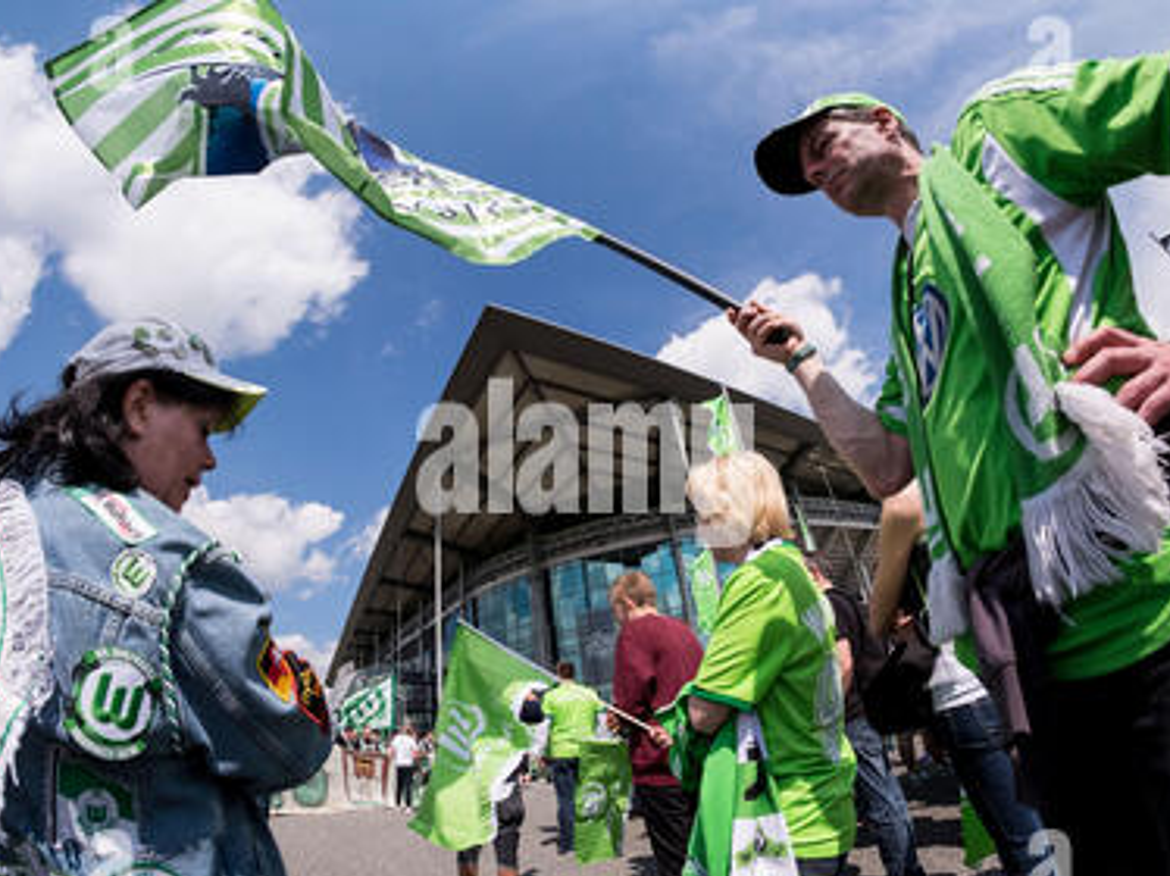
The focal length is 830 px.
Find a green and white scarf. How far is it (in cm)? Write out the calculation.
Pixel: (1033, 411)
Opposite edges: (933, 154), (1083, 592)
Size in pixels = sqrt((1083 - 933)**2 + (592 - 154)**2) = 463 px
Real size ~ 49.1 cm
Depth = focal length * real size / size in pixels = 830 * 49.1 / 463 = 88.0 cm
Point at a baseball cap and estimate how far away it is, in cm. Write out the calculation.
Pixel: (164, 358)
Opposite edges: (82, 345), (264, 389)
Size in pixels = sqrt((264 - 82)**2 + (389 - 345)**2) = 187 px
Real size ~ 27.5 cm
Depth = focal length * real size / size in pixels = 830 * 27.5 / 187 = 122.1 cm
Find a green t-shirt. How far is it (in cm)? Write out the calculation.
Pixel: (1077, 298)
Opposite edges: (1052, 67), (1083, 674)
Size in pixels = sqrt((1083 - 1052)**2 + (674 - 67)**2) = 608 px
Real size ~ 69.3 cm
Depth = focal length * real size / size in pixels = 830 * 69.3 / 608 = 94.6 cm
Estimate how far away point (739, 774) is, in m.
1.514
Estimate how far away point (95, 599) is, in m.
1.012
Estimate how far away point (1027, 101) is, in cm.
96.0
